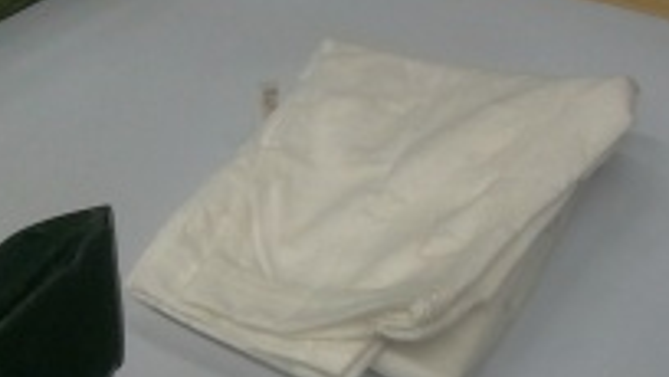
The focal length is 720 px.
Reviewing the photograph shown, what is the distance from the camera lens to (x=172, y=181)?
31.5 cm

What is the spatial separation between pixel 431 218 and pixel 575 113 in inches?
2.95

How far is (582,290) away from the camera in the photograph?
0.859ft

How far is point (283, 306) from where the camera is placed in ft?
0.77

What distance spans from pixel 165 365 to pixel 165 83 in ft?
0.57

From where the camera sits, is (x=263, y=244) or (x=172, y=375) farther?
(x=263, y=244)

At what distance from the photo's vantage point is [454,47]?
39.0 centimetres

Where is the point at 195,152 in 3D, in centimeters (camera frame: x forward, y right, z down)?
(33.0, -6.4, -1.6)

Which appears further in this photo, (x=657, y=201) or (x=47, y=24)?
(x=47, y=24)

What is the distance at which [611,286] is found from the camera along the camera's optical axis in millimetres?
263

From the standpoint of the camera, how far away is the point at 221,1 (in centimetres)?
43.5

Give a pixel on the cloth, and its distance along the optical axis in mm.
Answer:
(398, 221), 255 mm

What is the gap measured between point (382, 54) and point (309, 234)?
0.12 meters

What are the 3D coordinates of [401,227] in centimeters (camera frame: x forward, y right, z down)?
(25.3, 2.4, 1.4)

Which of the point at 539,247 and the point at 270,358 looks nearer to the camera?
the point at 270,358

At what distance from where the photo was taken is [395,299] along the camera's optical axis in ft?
0.70

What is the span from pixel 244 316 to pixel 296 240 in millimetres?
39

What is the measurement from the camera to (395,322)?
8.12 inches
